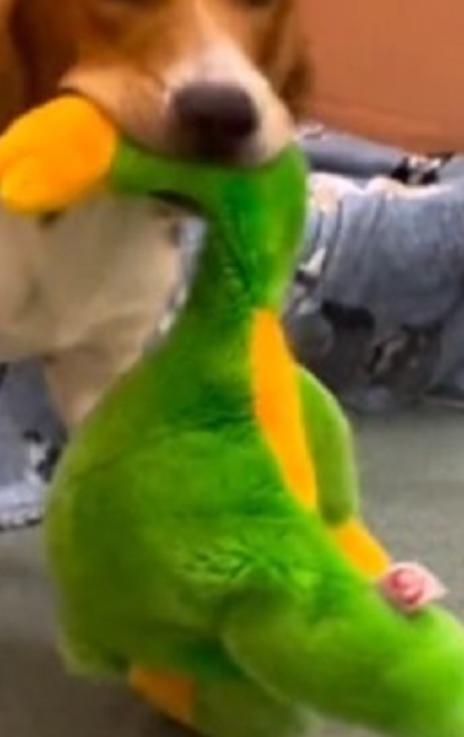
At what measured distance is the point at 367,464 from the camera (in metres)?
2.19

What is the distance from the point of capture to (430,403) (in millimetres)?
2436

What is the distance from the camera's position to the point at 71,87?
4.55 ft

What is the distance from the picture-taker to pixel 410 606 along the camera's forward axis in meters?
1.23

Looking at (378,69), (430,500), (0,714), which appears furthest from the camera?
(378,69)

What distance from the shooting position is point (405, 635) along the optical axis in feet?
4.00

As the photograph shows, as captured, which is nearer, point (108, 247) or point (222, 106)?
point (222, 106)

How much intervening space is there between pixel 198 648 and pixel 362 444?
36.4 inches

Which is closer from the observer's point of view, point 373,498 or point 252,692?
point 252,692

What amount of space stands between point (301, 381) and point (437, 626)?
231 millimetres

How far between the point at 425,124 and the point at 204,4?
1278 millimetres

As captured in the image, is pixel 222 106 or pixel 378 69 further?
pixel 378 69

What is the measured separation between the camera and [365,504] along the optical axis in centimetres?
205

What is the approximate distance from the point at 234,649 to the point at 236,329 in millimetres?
203

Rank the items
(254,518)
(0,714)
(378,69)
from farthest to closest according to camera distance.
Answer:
(378,69) → (0,714) → (254,518)

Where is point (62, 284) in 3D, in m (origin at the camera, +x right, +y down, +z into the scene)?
(-0.13, -0.06, 1.62)

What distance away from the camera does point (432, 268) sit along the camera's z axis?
2.37 metres

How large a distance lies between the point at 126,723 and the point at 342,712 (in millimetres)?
300

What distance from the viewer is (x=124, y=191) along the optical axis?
1345 millimetres

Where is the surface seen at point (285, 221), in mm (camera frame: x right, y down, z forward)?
(35, -97, 1400)

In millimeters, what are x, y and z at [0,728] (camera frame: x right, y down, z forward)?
(-164, 255, 1502)

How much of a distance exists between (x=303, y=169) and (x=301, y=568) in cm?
32

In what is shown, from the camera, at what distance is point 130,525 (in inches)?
52.1
